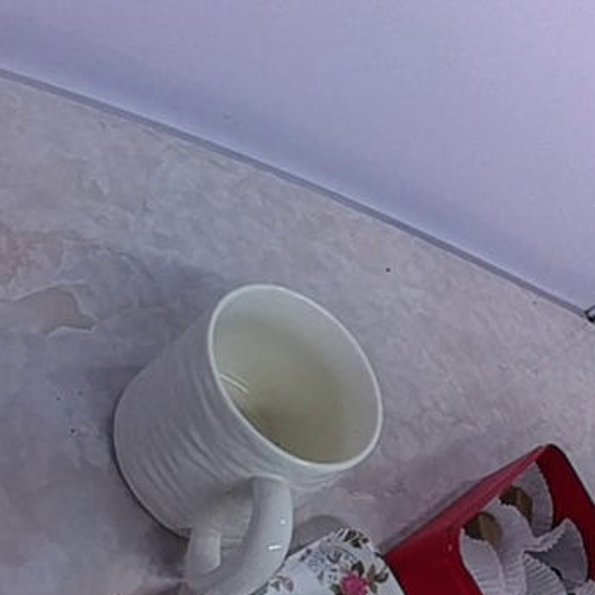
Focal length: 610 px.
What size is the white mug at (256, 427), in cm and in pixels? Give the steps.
True size ≈ 12.1 cm
Edges: (158, 518), (353, 339)
Size in the image = sqrt((353 - 158)^2 + (518 - 339)^2) = 265 px
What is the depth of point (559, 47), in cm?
47.3
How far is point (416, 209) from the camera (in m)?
0.62
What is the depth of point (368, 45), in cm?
44.9
